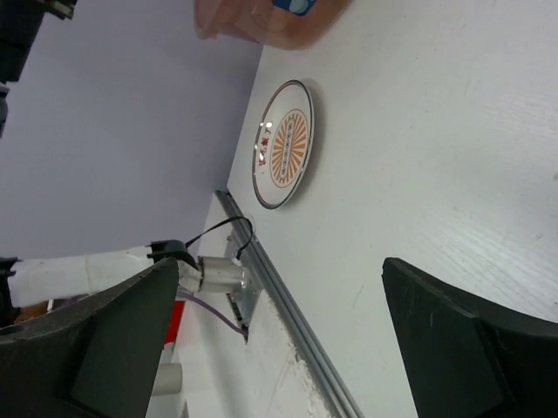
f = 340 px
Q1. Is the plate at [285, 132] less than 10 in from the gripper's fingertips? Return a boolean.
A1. false

